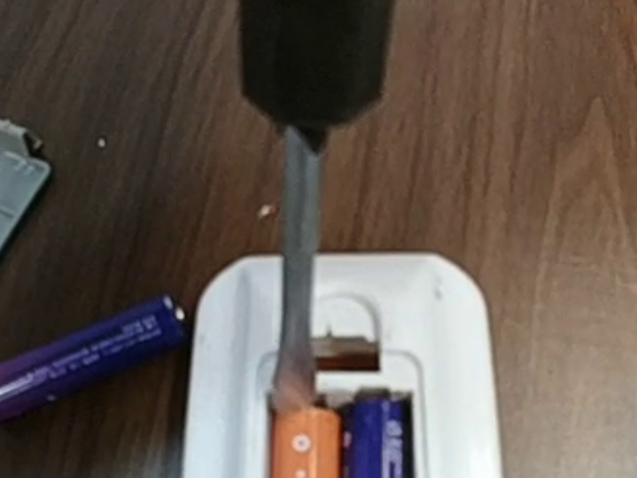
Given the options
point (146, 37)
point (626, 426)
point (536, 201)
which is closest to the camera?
point (626, 426)

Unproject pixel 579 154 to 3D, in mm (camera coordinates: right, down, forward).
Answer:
(59, -20, 140)

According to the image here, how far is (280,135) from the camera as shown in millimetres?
142

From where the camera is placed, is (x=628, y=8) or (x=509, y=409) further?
(x=628, y=8)

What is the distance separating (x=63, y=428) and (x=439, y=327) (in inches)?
2.82

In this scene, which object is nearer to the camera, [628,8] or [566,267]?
[566,267]

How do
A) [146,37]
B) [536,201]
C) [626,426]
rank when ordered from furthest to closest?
[146,37]
[536,201]
[626,426]

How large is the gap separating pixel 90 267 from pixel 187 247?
2.1 centimetres

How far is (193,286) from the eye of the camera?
0.126 m

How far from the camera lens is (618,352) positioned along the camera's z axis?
118mm

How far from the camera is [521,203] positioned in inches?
5.26

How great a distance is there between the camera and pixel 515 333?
121mm

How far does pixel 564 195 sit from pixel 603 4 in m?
0.068

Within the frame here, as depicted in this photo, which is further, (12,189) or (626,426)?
(12,189)

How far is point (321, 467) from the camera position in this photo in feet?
0.286

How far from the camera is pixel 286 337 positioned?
8.2 centimetres

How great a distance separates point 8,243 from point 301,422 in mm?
80

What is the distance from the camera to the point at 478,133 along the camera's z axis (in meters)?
0.142

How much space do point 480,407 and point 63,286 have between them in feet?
0.278

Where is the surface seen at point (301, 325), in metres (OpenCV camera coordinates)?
(-0.002, 0.011, 0.081)

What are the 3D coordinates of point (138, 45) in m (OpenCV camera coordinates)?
(-0.044, -0.049, 0.156)

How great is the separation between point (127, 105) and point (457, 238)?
0.263 feet

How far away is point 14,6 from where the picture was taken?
0.544 feet
